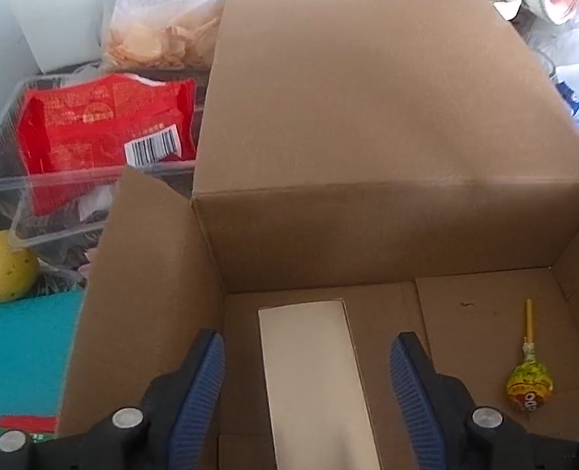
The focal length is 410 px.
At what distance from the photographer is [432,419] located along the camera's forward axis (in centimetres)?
7.8

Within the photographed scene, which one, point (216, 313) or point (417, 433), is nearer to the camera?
point (417, 433)

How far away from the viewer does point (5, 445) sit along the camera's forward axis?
0.063 meters

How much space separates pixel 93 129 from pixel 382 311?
23.5 centimetres

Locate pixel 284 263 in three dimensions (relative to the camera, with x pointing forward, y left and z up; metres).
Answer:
(0.224, 0.003, -0.016)

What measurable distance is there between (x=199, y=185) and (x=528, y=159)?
172 mm

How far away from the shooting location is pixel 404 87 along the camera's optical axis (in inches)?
8.65

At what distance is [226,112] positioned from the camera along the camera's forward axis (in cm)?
21.4

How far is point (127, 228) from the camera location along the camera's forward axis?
145 millimetres

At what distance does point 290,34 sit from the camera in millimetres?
254

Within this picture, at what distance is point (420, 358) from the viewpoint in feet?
0.331

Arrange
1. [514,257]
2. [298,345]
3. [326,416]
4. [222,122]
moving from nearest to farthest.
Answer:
[326,416] → [298,345] → [222,122] → [514,257]

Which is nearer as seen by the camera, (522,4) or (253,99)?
(253,99)

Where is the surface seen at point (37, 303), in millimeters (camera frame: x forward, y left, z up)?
(255, 185, -50)

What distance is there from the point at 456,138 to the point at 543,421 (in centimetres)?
16.9

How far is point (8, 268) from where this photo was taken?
24.3 cm

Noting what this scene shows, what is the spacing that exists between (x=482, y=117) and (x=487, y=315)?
0.120 m

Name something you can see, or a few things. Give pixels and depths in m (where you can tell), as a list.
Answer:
- lollipop [530,382]: 0.178 m
- red snack packet [106,130]: 0.268 m
- yellow round fruit [3,266]: 0.241 m
- clear plastic tray [6,183]
- open cardboard box [371,117]: 0.207 m
- silvery flat box [321,406]: 0.168 m
